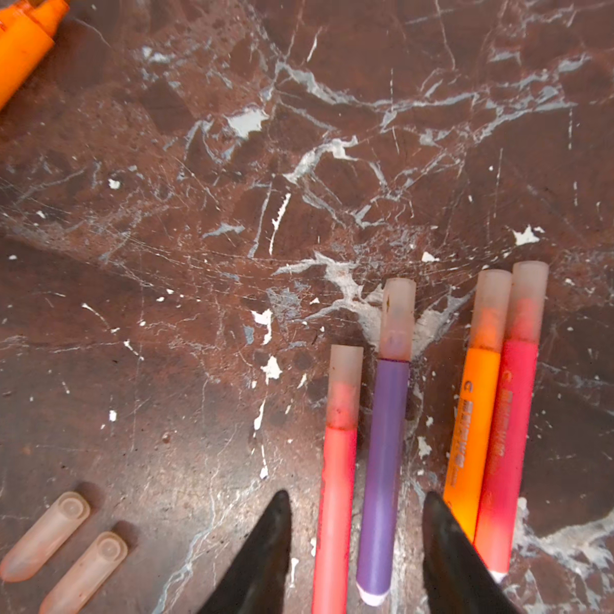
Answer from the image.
Question: Splitting the image with a vertical line between the stubby translucent pinkish cap at (530, 273) and the translucent pinkish pen cap at (66, 514), is the stubby translucent pinkish cap at (530, 273) in the left or right part?
Answer: right

Question: If a card slides sideways across the lens and the stubby translucent pinkish cap at (530, 273) is still visible after the translucent pinkish pen cap at (66, 514) is hidden, which side did the card come from, right or left?
Answer: left

Question: If a gradient fades the image to black at its bottom edge, which of the translucent pinkish pen cap at (66, 514) or the stubby translucent pinkish cap at (530, 273) would be dimmed more?
Answer: the translucent pinkish pen cap

